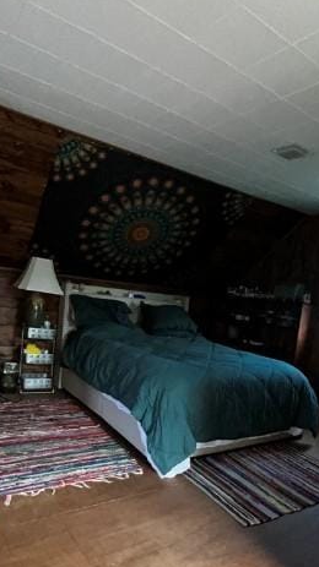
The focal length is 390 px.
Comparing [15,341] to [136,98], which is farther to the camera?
[15,341]

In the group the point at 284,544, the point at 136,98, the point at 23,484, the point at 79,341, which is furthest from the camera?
the point at 79,341

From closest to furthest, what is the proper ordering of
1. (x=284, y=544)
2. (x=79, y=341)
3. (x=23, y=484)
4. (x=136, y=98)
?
1. (x=284, y=544)
2. (x=23, y=484)
3. (x=136, y=98)
4. (x=79, y=341)

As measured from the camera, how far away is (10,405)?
11.5 feet

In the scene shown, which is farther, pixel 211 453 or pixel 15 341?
pixel 15 341

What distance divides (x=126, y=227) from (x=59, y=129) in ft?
3.95

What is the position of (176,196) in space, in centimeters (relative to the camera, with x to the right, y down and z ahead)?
(17, -80, 400)

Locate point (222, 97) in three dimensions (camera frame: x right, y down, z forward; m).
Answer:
(0.36, -1.01, 2.40)

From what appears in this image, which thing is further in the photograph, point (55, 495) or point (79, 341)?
point (79, 341)

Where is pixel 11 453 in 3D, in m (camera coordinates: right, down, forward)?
(-1.02, 1.19, 2.54)

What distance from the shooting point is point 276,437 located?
3.24m

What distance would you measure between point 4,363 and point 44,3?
3051 mm

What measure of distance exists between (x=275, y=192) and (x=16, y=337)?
122 inches

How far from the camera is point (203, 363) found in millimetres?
3074

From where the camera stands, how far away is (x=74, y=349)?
12.9 feet

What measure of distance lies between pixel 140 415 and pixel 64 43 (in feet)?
6.85

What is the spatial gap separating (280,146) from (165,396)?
195 cm

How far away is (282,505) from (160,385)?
110 cm

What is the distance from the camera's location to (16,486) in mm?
2129

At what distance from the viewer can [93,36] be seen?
80.8 inches

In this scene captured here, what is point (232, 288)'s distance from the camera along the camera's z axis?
205 inches

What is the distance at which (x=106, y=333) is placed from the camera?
3.85 m

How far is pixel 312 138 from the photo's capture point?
9.08 feet
